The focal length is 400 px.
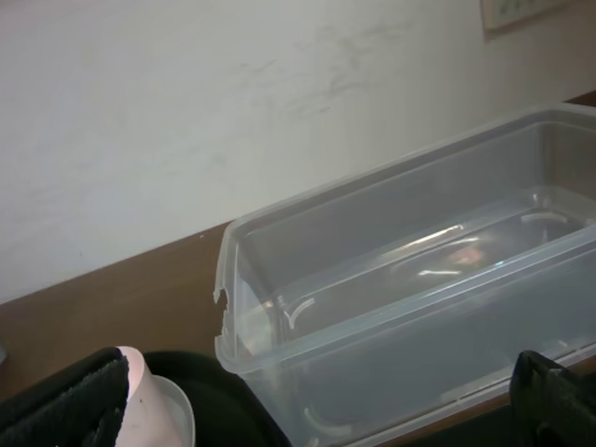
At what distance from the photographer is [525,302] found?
0.723 feet

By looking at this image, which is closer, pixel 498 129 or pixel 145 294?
pixel 498 129

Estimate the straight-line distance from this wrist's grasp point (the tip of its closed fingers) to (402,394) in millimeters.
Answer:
178

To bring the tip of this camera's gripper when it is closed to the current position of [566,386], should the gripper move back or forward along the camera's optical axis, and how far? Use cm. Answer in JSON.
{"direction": "back", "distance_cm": 2.3}

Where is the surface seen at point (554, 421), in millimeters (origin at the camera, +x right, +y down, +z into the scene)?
(50, 39, 76)

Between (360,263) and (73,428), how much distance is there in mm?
340

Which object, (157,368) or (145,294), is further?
(145,294)

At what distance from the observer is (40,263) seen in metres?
0.653

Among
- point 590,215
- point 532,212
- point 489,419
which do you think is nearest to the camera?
point 489,419

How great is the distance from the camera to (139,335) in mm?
455

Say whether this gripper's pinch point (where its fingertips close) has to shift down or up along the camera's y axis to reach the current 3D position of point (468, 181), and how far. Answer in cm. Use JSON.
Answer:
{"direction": "up", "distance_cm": 7.5}

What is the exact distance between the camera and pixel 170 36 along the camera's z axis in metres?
0.528

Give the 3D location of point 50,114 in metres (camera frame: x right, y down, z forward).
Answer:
(-0.335, -0.147, 0.557)

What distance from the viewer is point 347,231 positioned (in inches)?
15.03

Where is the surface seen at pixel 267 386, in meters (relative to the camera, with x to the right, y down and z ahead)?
(-0.016, 0.087, 0.217)

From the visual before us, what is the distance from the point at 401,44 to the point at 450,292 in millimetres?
456

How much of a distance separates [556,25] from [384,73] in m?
0.262

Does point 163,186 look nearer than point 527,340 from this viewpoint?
No

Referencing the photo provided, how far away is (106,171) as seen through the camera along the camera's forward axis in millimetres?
597

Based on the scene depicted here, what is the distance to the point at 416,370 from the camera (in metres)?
0.236

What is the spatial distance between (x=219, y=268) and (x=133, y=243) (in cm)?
41.0

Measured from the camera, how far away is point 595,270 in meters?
0.218

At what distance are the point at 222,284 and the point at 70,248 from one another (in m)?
0.477

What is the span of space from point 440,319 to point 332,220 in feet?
0.572

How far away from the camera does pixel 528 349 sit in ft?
0.815

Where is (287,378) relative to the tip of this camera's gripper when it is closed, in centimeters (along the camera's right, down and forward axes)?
(-1.0, 4.9, 12.2)

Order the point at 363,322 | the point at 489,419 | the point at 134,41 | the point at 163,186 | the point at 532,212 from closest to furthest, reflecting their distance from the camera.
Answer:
the point at 363,322, the point at 489,419, the point at 532,212, the point at 134,41, the point at 163,186
